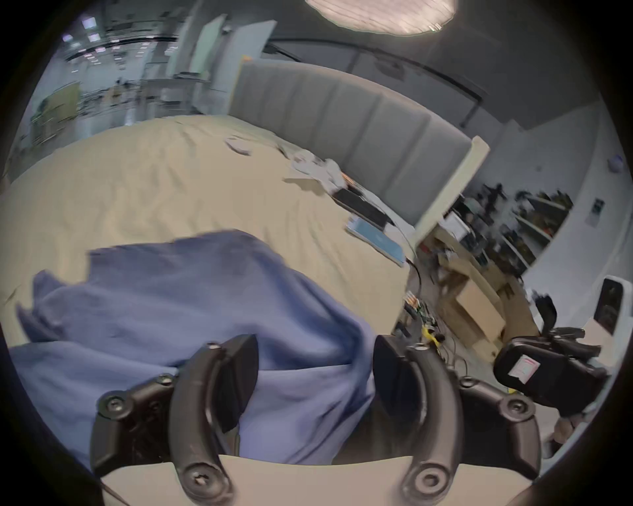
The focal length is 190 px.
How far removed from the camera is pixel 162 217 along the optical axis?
20.5cm

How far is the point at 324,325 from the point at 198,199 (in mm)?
270

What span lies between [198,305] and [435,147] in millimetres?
680

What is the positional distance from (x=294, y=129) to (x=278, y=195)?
0.489 metres

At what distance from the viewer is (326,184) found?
48.1cm

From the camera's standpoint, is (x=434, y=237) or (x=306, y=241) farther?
(x=434, y=237)

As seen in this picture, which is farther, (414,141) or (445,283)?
(445,283)

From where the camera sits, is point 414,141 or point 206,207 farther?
point 414,141

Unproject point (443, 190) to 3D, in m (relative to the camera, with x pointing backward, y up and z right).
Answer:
(-0.496, 0.206, 0.411)

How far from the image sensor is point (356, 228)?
0.385 meters

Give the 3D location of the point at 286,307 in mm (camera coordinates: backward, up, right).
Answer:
(-190, -57, -32)

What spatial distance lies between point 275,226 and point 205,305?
0.558 ft

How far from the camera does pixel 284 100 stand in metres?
0.612

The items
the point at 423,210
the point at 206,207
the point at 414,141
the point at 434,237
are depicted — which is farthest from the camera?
the point at 434,237

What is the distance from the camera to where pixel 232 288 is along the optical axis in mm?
182

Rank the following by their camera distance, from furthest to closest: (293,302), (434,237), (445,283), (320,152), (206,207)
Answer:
1. (434,237)
2. (445,283)
3. (320,152)
4. (206,207)
5. (293,302)

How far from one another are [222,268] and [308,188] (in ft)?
1.028

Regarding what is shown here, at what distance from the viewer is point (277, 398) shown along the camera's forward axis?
126mm

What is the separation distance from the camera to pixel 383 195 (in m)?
0.600

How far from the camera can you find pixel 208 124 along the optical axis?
57.2 centimetres

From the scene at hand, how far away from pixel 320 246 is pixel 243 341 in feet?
0.763

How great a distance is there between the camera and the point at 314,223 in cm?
34.4

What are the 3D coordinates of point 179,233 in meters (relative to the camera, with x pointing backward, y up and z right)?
(-0.204, 0.027, -0.181)
